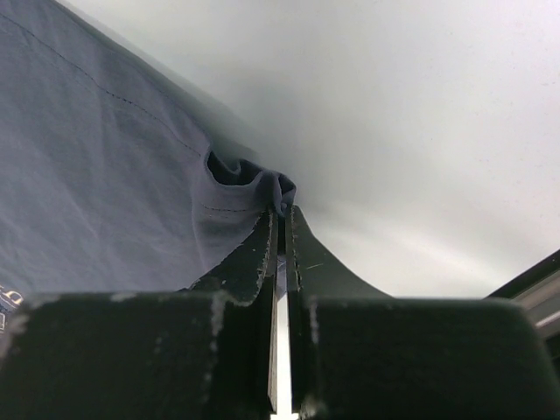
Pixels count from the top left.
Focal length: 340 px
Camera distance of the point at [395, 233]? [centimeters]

The depth is 15.1 centimeters.

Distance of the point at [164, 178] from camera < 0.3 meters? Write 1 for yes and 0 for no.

1

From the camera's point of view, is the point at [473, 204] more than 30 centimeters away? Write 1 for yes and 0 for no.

0

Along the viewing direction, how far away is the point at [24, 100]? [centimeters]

It's 15.4 centimeters away.

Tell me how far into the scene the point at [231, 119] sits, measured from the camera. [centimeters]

Somewhere near 13.9 centimeters.

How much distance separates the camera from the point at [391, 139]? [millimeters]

It's roughly 129 millimeters from the lens.

